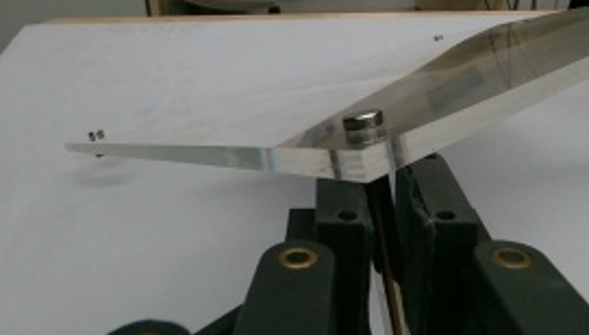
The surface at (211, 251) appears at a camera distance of 23.9 cm.
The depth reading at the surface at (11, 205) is 25.8 cm.
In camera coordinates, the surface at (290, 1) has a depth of 201.8 cm.
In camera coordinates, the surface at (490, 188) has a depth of 28.5 cm.
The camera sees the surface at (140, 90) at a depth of 35.3 cm.
